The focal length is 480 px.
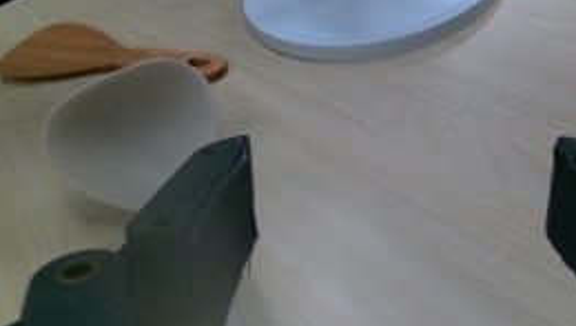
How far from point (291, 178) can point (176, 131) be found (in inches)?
2.72

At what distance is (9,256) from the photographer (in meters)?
0.277

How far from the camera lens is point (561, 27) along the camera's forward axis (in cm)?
27.6

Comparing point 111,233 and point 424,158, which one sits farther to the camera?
point 111,233

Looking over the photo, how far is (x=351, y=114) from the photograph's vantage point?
277 millimetres

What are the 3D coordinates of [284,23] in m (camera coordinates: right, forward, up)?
(-0.002, 0.348, 0.101)

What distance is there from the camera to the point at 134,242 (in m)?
0.073

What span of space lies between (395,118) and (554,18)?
0.132m

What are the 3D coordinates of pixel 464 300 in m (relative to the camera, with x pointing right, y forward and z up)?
(0.070, 0.185, -0.055)

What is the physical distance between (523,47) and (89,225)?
0.880 ft

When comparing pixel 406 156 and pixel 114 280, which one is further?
pixel 406 156

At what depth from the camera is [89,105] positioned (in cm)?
27.1

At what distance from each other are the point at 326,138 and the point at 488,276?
0.117 meters

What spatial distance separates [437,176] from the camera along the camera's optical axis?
0.751 ft

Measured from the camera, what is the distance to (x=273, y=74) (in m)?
0.324

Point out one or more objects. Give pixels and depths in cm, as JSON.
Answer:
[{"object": "orange spatula", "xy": [80, 56], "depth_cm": 39.9}]

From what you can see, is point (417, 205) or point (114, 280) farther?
point (417, 205)

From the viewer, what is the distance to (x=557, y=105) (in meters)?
0.236
